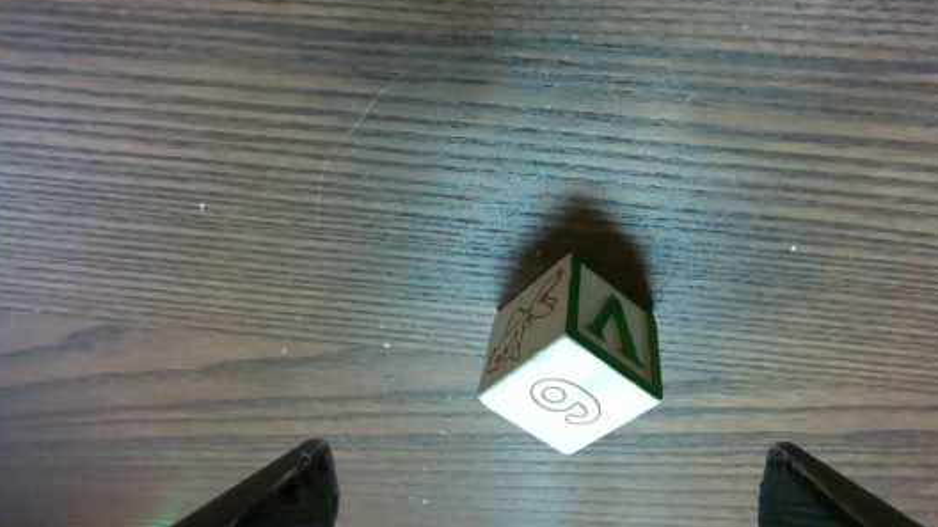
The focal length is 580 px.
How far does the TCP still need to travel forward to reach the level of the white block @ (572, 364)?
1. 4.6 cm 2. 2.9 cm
2
